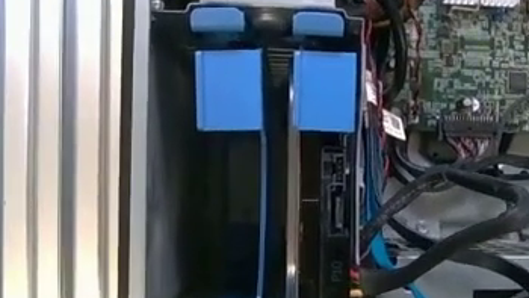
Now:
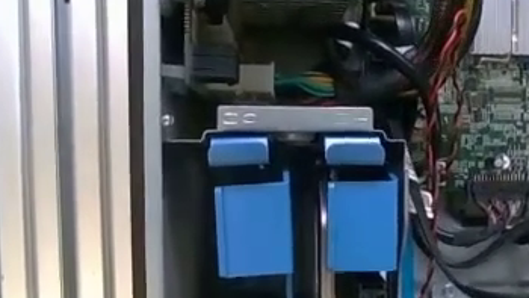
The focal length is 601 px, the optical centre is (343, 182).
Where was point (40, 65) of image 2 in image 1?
[48, 6]
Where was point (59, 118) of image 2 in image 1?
[64, 54]
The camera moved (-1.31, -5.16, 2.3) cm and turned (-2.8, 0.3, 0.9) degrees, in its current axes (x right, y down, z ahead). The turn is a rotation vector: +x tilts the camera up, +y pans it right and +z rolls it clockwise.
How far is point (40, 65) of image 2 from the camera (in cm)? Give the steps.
Same point in image 1: (48, 6)
Lens distortion: small
With the camera's turn undone = (48, 6) rotated by (2.8, -0.3, -0.9) degrees = (36, -22)
Shift in y = -22 - 65 = -87 px
Pixels from centre = -22 - 182 = -204 px
Depth = (focal length * move down - pixels from centre * move ahead) / shift = (601 * (-5.16) - (-204) * 2.3) / (-87) = (-3101.16 - (-469.2)) / (-87) = -2631.96 / (-87) = 30.3 cm
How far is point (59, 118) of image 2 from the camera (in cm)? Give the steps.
Same point in image 1: (64, 54)
Lens distortion: small
With the camera's turn undone = (64, 54) rotated by (2.8, -0.3, -0.9) degrees = (55, 27)
Shift in y = 27 - 118 = -91 px
Pixels from centre = 27 - 182 = -155 px
Depth = (focal length * move down - pixels from centre * move ahead) / shift = (601 * (-5.16) - (-155) * 2.3) / (-91) = (-3101.16 - (-356.5)) / (-91) = -2744.66 / (-91) = 30.2 cm
